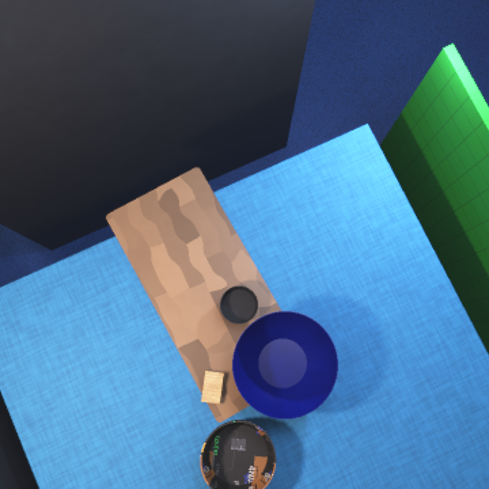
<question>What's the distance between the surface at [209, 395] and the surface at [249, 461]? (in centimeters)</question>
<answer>14.1</answer>
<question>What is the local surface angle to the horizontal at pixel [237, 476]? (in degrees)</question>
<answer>0</answer>
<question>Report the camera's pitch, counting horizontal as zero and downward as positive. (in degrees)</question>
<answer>80</answer>
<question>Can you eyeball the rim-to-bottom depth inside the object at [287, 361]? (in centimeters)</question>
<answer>8.2</answer>
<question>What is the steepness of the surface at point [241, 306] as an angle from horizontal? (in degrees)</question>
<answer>0</answer>
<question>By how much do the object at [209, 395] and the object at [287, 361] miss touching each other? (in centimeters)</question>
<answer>4.4</answer>
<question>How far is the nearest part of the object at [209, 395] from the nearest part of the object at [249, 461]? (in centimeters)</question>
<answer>3.7</answer>
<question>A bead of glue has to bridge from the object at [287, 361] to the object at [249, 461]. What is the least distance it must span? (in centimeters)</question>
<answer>2.9</answer>
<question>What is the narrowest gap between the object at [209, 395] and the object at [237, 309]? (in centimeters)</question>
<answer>9.6</answer>
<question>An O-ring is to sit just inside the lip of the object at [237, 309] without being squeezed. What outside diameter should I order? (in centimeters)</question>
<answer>7.0</answer>
